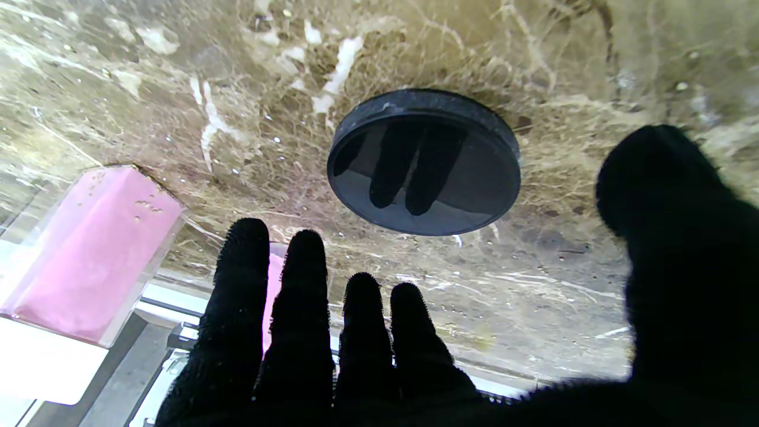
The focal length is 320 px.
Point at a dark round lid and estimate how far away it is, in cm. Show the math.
Position in the image: (423, 163)
Opposite edges: (328, 162), (517, 162)
Apparent span = 517 − 328 = 189 px
Actual span ≈ 8.2 cm
Distance = focal length × actual span / apparent span = 320 × 8.2 / 189 = 13.9 cm
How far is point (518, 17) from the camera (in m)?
0.096
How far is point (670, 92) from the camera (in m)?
0.103
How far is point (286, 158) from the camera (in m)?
0.175
